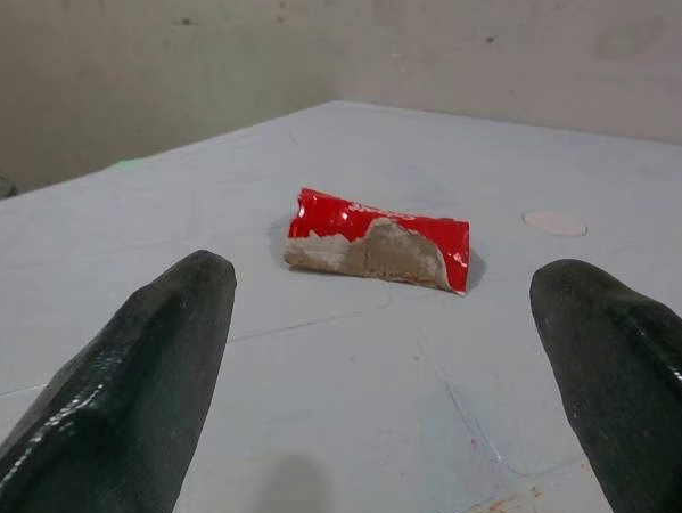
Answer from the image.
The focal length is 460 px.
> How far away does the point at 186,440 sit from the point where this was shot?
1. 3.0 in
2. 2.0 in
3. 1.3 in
1.
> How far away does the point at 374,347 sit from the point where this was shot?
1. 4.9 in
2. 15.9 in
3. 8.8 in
3.
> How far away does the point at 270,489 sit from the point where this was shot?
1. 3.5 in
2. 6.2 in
2.
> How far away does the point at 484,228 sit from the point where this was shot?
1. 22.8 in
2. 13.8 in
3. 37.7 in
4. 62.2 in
2.
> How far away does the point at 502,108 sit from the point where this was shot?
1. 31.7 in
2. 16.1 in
1.
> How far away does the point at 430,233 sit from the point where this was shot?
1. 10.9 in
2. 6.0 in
1.
